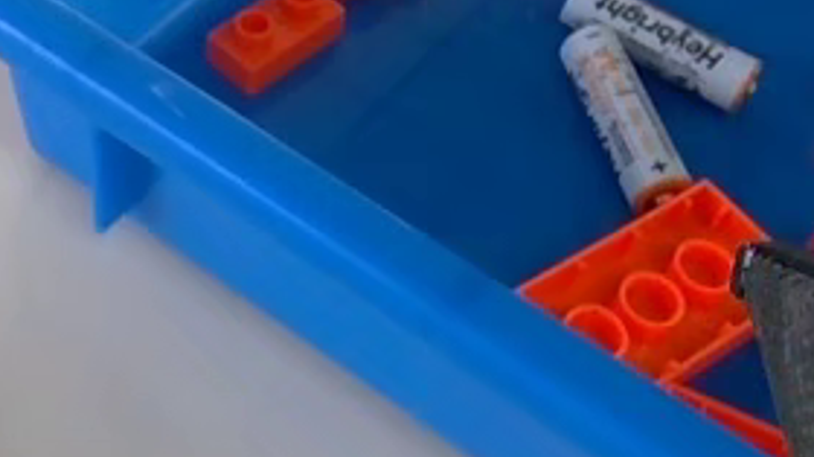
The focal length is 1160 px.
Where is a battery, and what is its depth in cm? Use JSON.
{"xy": [670, 48], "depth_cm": 25.4}
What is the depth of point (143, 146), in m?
0.180
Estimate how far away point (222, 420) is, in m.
0.205
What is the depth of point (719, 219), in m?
0.226
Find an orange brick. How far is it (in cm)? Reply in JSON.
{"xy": [263, 42], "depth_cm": 24.5}
